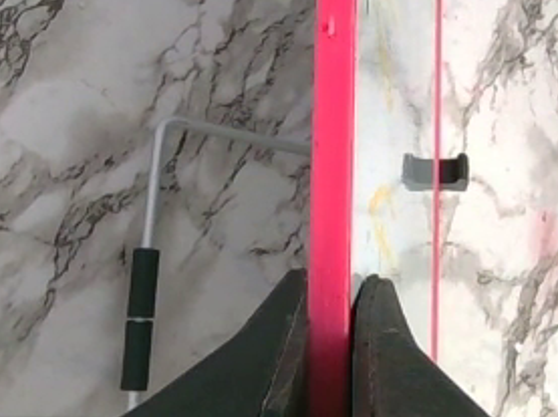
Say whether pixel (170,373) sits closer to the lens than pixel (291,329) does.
No.

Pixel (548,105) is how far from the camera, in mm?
483 mm.

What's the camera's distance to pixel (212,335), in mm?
333 mm.

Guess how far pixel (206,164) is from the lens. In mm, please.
335 mm.

